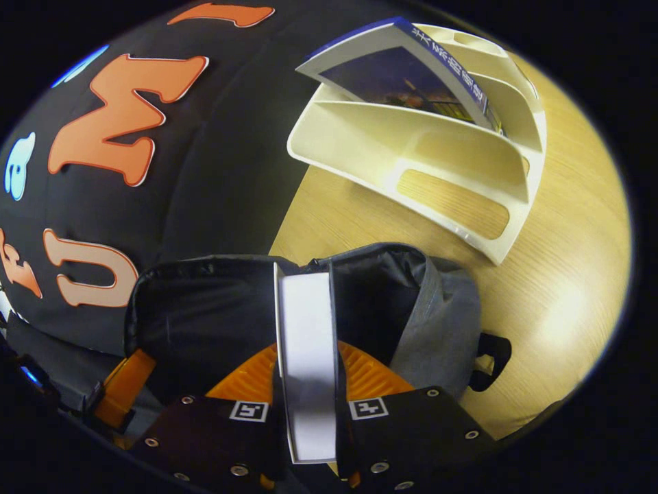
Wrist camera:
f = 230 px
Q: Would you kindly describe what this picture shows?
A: A gripper with orange fingers holds a white, box-like item over an open gray and black bag, near a cream desktop organizer on a wooden table and a black surface with colorful letters.
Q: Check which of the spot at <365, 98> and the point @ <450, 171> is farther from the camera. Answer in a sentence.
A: Between the point @ <450, 171> and the spot at <365, 98>, the one that lies farther from the camera is the point @ <450, 171>.
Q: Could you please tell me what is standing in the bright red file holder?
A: The file holder is actually cream-colored, and it has a book or magazine with a blue edge in it.
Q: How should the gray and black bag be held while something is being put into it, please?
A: Keep its opening wide and steady.
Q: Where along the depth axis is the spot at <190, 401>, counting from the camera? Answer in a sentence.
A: In this image, the depth of the spot at <190, 401> is roughly 5.3 centimetres.
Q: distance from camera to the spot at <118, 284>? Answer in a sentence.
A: Along the camera's viewing axis, the spot at <118, 284> is 39.6 centimetres out.
